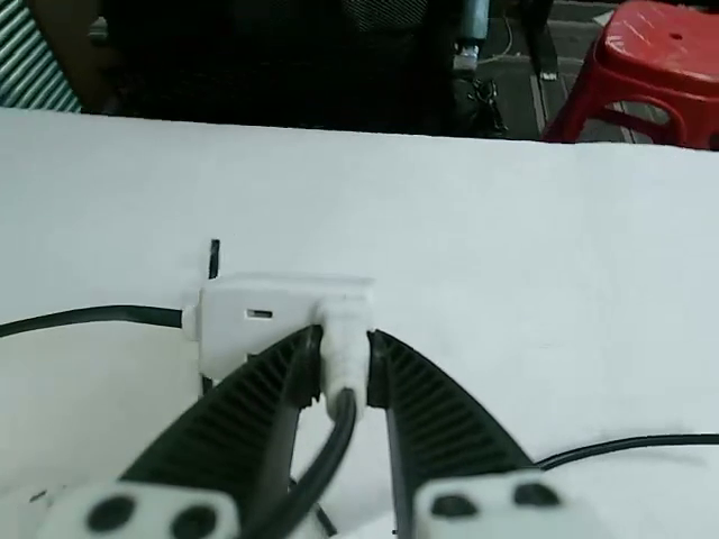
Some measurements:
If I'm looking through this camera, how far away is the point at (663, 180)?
34.0 centimeters
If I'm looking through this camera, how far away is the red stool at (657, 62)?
100.1 centimeters
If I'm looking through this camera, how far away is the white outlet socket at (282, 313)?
15.1 centimeters
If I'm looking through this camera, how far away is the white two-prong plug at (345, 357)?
12.6 centimeters
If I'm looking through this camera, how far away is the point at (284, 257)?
30.7 centimeters
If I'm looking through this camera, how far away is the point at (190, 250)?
31.2 centimeters
